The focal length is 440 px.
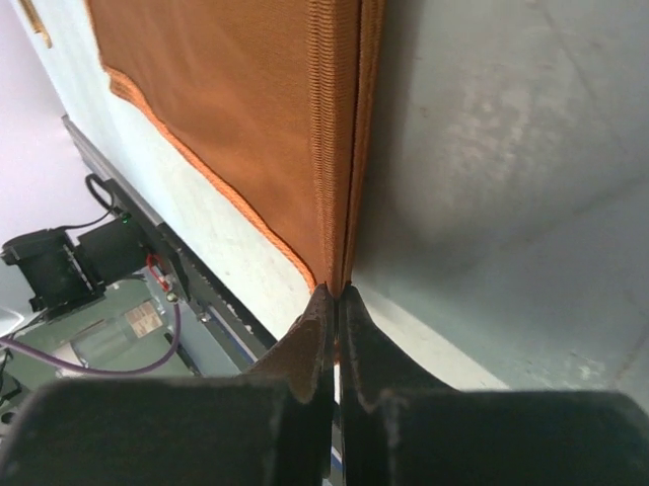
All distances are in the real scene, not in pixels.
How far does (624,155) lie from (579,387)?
56mm

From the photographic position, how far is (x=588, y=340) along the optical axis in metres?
0.088

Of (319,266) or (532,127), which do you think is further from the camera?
(319,266)

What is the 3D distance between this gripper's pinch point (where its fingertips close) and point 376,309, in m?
0.018

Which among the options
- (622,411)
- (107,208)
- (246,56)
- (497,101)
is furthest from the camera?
(107,208)

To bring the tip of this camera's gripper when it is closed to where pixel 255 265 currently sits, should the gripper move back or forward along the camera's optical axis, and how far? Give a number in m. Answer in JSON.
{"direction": "forward", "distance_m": 0.102}

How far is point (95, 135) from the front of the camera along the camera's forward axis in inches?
19.74

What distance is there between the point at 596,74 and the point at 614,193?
0.064 ft

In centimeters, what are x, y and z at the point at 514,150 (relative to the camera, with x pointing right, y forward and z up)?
(3.6, 8.1, 1.7)

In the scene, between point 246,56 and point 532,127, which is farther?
point 246,56

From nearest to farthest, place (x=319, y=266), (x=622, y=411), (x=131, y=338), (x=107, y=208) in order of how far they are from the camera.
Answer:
(x=622, y=411), (x=319, y=266), (x=107, y=208), (x=131, y=338)

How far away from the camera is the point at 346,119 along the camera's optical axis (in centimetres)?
10.5

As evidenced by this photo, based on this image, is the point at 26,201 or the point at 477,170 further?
the point at 26,201

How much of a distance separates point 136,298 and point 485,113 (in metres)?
0.877

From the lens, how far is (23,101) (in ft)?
2.087

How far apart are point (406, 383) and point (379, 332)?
0.026 meters

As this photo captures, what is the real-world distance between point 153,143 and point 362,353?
0.266 m

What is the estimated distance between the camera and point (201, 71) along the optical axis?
177mm

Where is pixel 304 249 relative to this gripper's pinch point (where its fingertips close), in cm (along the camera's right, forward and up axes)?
(-1.2, 2.4, 1.4)

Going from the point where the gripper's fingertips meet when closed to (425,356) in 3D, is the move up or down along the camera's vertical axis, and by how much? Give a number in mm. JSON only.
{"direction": "down", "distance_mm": 21}

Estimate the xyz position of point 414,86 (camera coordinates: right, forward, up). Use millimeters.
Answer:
(19, 93, 34)

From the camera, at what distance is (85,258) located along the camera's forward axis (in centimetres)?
46.2

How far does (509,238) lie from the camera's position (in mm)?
92

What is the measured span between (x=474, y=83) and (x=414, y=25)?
0.056 feet

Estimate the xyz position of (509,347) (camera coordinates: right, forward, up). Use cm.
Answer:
(4.7, 10.9, -2.7)

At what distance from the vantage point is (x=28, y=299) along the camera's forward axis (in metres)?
0.407

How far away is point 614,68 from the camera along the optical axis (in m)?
0.061
